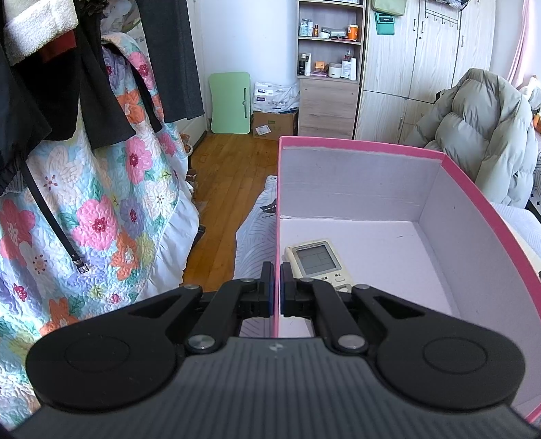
[INFO] farther from camera (the wardrobe at (x=407, y=64) vs the pink box at (x=476, y=188)): The wardrobe
[INFO] farther from camera (the screen at (x=317, y=262) vs point (x=158, y=269)): Point (x=158, y=269)
[INFO] farther from camera (point (x=226, y=165) vs the grey puffer jacket at (x=483, y=133)): Point (x=226, y=165)
[INFO] farther from camera (point (x=277, y=131) vs point (x=82, y=93)): Point (x=277, y=131)
